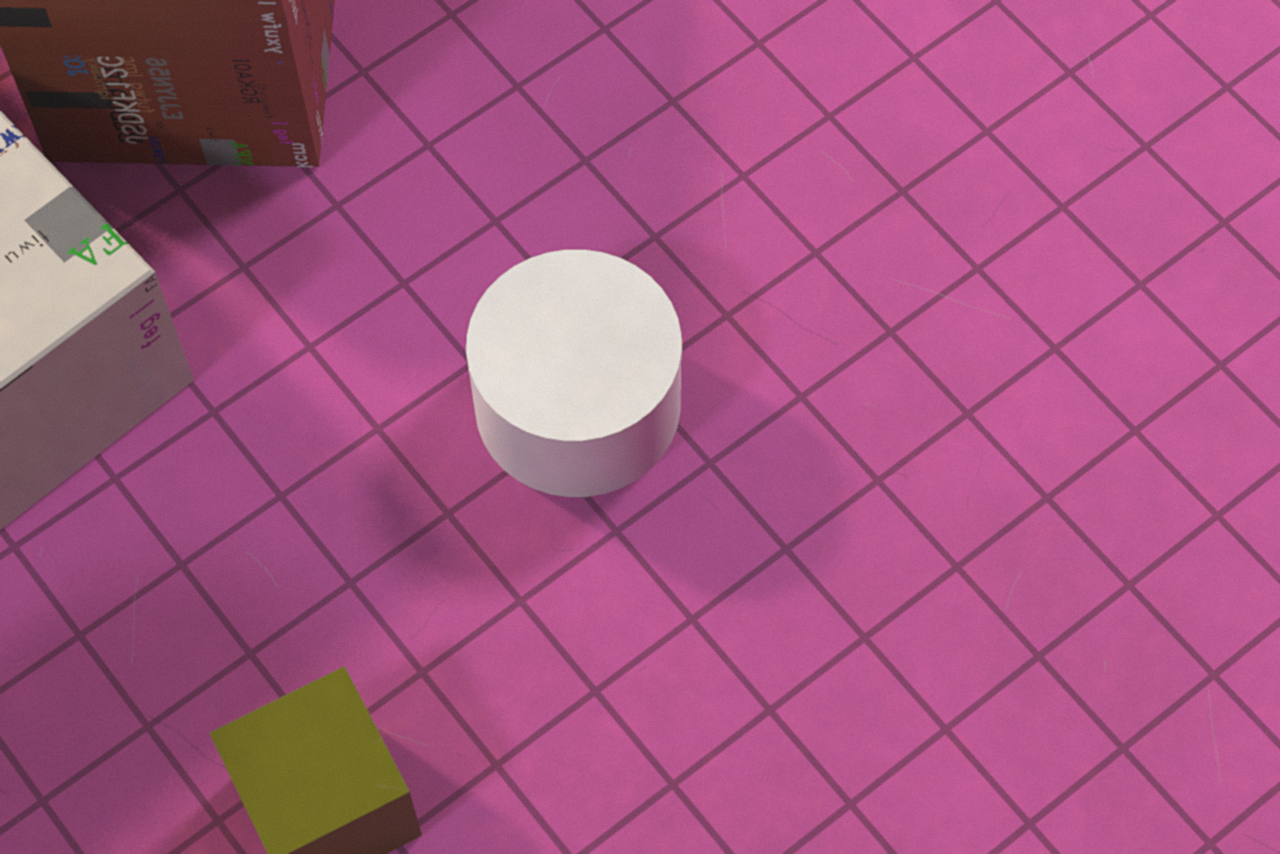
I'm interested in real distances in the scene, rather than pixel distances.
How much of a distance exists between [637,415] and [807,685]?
0.225ft

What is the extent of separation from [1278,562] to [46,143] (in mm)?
297

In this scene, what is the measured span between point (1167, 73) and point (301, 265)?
0.211 meters

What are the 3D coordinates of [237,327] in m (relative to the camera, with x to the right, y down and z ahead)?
(-0.092, -0.023, 0.592)

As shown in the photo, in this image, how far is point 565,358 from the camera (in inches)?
21.87

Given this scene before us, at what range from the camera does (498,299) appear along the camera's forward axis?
1.843ft

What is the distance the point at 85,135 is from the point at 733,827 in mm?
220

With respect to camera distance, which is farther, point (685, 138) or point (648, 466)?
point (685, 138)

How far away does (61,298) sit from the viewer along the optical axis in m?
0.537

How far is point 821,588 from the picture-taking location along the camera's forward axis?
564mm

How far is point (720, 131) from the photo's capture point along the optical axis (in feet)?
2.016

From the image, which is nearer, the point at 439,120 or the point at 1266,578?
the point at 1266,578

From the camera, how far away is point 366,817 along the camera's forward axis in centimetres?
51.3

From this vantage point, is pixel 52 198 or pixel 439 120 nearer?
pixel 52 198

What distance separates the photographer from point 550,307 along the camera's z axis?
561mm

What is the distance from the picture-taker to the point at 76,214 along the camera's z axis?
0.546 m

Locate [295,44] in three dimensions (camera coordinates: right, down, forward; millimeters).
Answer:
(-76, -84, 570)

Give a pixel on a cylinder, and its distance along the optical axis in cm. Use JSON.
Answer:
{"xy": [575, 372], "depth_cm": 55.4}
